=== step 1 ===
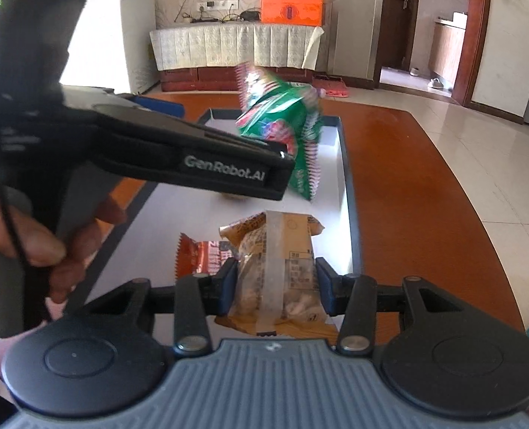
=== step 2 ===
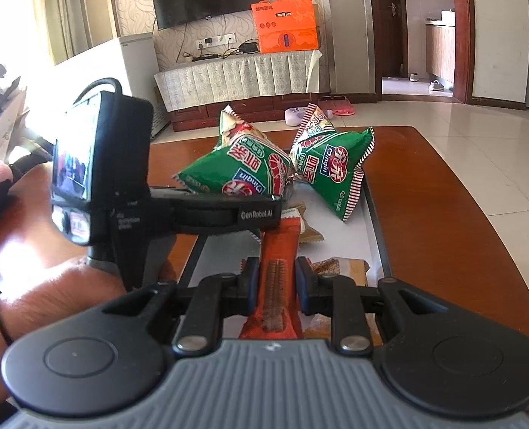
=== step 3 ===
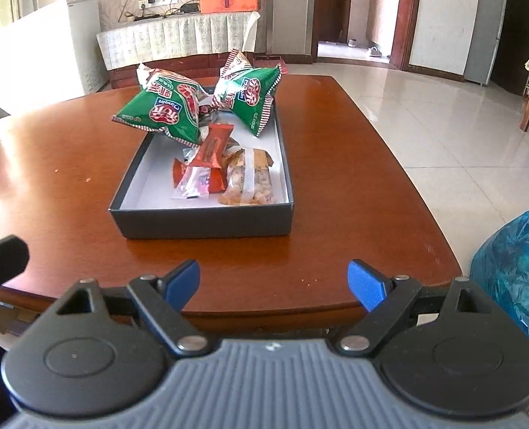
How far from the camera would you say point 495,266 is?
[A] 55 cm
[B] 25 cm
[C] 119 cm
A

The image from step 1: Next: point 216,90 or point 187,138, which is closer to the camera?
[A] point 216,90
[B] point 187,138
B

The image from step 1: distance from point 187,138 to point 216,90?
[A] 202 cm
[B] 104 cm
A

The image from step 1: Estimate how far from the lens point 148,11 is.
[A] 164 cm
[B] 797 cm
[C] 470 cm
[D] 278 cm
A

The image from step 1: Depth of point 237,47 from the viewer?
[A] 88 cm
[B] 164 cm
B

